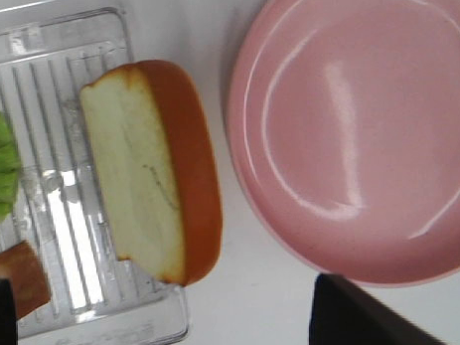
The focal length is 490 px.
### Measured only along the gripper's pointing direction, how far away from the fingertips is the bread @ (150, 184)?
About 94 mm.

